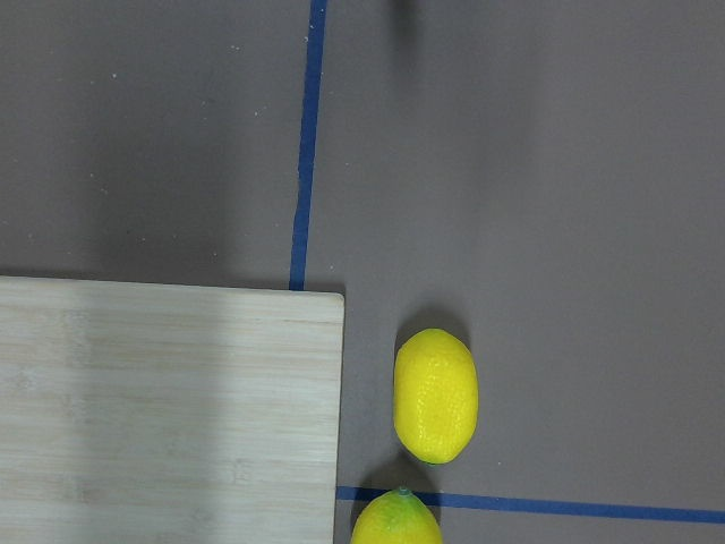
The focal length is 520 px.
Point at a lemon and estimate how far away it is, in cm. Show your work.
Position in the image: (436, 382)
Edges: (435, 329), (435, 462)
Size in pixels = 462 - 329 = 133 px
True size: about 8.1 cm
Distance = focal length * true size / size in pixels = 520 * 8.1 / 133 = 31.7 cm
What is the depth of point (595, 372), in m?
0.357
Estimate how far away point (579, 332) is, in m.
0.354
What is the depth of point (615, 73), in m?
0.335
